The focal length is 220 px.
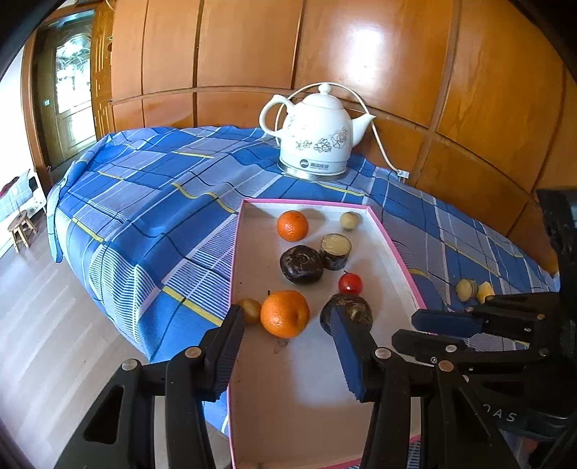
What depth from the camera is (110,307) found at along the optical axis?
0.220m

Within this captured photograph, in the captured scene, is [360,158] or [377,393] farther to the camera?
[360,158]

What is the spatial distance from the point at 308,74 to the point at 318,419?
26.89 inches

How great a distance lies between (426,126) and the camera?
40.8cm

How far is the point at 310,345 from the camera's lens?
0.609 ft

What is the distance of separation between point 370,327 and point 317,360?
0.187 ft

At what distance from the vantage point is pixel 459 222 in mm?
410

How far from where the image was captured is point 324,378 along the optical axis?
16.4 centimetres

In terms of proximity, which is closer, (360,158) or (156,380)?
(156,380)

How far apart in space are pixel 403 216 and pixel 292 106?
0.993 feet

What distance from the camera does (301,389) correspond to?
0.510 feet

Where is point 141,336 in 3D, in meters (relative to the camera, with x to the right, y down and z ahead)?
(-0.147, 0.086, 0.176)

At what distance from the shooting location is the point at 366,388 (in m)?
0.062

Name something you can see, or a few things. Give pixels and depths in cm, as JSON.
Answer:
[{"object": "orange", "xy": [285, 313], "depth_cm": 16.8}]

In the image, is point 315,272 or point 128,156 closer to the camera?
point 315,272

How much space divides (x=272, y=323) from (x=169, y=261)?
0.146 metres

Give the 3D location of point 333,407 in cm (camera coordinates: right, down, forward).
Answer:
(3.8, 12.6, 14.5)

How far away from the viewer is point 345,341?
3.52 inches
